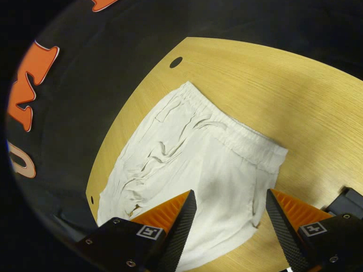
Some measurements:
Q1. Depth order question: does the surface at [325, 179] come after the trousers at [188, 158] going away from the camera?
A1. no

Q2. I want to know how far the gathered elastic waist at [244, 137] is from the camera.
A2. 0.202 metres

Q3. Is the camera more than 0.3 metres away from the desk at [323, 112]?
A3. no

